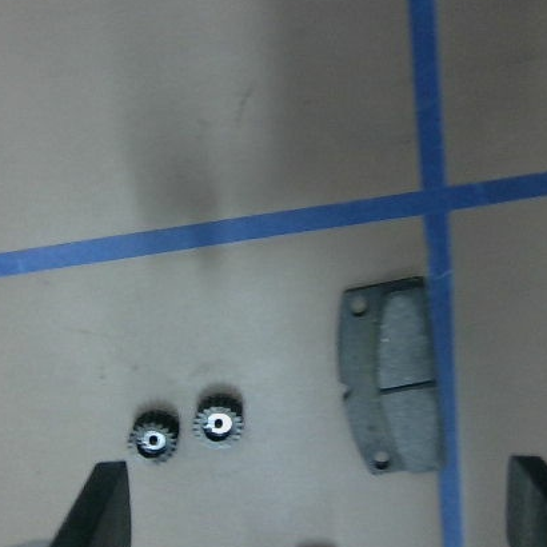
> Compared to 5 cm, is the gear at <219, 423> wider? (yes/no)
No
